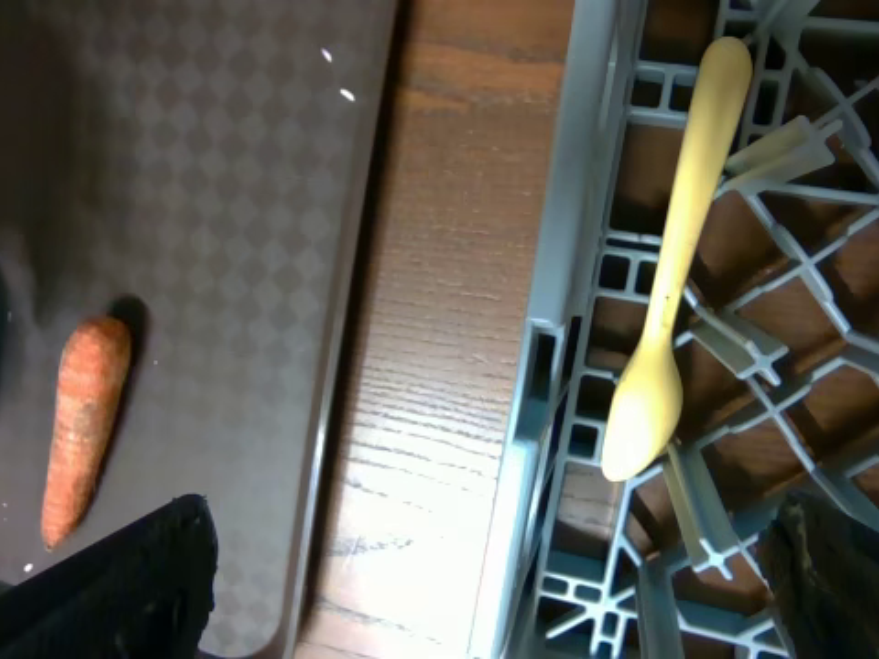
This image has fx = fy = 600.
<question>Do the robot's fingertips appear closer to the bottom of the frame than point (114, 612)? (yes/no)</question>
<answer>No</answer>
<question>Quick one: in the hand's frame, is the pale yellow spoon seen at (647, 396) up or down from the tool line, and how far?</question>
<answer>Down: 38mm</answer>
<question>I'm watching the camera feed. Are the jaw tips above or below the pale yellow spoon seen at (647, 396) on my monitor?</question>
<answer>Below</answer>
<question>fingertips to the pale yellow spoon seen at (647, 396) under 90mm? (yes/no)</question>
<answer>No</answer>
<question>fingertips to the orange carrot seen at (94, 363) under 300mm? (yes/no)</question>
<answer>Yes</answer>
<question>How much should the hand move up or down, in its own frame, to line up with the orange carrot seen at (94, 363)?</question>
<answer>Down: 53mm</answer>
